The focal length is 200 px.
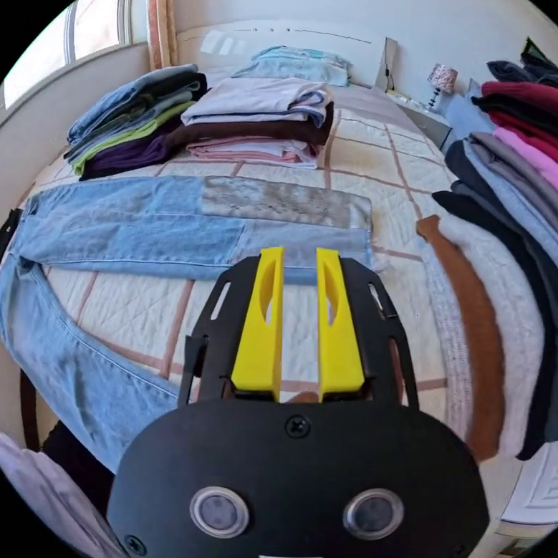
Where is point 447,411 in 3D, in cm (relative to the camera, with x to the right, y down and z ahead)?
(20.8, 17.2, 16.2)

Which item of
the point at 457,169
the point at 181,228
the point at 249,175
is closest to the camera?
the point at 457,169

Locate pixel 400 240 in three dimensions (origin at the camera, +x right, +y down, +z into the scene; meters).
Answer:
(0.210, -0.068, 0.303)

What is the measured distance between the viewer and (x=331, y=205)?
12.48 inches

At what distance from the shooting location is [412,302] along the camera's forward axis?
248 mm

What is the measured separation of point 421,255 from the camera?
284 millimetres

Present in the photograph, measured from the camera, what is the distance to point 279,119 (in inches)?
11.91

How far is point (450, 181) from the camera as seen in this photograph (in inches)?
16.39

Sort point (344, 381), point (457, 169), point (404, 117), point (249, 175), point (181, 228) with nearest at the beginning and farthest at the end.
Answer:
point (344, 381)
point (457, 169)
point (181, 228)
point (249, 175)
point (404, 117)

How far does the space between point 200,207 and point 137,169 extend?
30.6 cm

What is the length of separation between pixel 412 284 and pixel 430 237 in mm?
82

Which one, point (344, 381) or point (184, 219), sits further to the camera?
point (184, 219)

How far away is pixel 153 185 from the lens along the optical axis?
350 mm

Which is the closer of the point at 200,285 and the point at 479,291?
the point at 479,291

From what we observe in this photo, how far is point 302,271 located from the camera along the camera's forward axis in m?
0.259

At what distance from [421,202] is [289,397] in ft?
1.497

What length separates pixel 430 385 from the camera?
18.6 centimetres

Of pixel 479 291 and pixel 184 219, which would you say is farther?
pixel 184 219

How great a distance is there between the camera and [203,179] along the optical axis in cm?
34.9

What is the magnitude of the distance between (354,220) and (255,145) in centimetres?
26.5

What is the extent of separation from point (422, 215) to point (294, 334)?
1.163ft

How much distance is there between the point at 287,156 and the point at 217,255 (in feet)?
0.880

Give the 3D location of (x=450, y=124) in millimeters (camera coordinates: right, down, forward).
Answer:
(1511, -1429, 1051)
